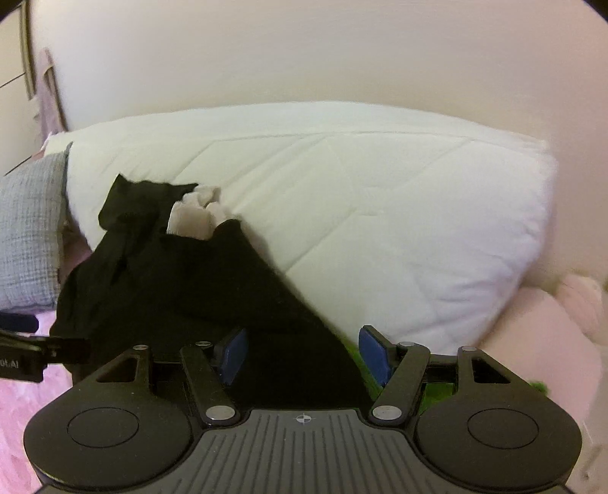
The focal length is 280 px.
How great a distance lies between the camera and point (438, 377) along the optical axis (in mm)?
85

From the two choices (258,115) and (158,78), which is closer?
(258,115)

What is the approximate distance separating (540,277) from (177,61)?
61.1 cm

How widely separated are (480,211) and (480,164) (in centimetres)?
3.1

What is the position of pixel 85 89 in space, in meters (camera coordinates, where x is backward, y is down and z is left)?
(-0.554, -0.562, 0.643)

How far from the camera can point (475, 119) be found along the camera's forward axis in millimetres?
216

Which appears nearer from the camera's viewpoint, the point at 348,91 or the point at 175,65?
the point at 348,91

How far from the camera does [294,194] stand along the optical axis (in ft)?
0.63

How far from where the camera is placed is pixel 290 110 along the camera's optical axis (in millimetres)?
224

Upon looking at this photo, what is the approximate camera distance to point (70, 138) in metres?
0.52

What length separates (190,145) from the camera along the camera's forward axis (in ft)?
0.85

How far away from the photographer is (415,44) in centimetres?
20.1

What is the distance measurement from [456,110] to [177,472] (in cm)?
32.8

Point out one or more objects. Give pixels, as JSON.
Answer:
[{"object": "green knit", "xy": [352, 350]}]

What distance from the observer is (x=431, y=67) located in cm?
20.9

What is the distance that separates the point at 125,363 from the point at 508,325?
25.5cm

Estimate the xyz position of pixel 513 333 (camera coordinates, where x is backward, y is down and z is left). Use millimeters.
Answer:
(-179, 48, -173)

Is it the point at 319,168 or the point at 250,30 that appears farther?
the point at 250,30
